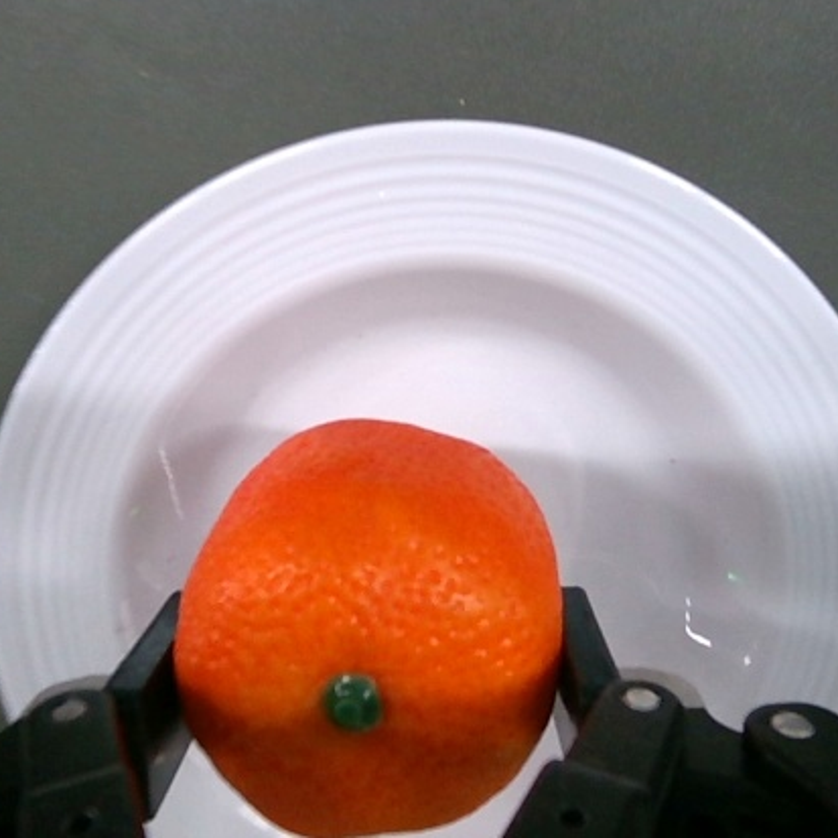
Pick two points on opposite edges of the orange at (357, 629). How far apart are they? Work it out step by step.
Actual size ≈ 6.2 cm
Edge pixels: (179, 629), (561, 629)
Size in pixels = 561 - 179 = 382 px
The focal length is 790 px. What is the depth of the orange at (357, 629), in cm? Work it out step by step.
Distance = focal length × actual size / size in pixels = 790 × 6.2 / 382 = 12.8 cm
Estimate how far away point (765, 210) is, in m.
0.21
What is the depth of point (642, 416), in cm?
20.0
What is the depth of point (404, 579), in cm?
11.9
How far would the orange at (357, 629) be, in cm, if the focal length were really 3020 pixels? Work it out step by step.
Distance = focal length × actual size / size in pixels = 3020 × 6.2 / 382 = 49.0 cm
